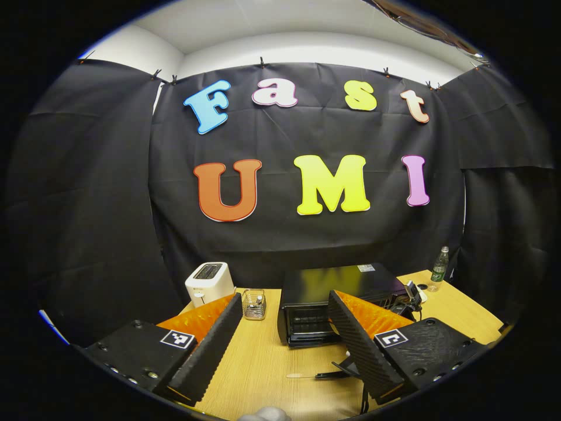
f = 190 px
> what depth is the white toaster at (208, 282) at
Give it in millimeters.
511 millimeters.
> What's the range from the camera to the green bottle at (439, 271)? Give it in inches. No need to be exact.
18 inches.
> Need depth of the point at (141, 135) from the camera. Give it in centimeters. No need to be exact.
62 centimeters.
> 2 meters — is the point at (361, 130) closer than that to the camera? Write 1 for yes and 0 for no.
1
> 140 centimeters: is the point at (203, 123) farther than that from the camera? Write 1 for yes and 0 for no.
0
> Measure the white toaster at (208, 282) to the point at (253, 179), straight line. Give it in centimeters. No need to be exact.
49 centimeters.
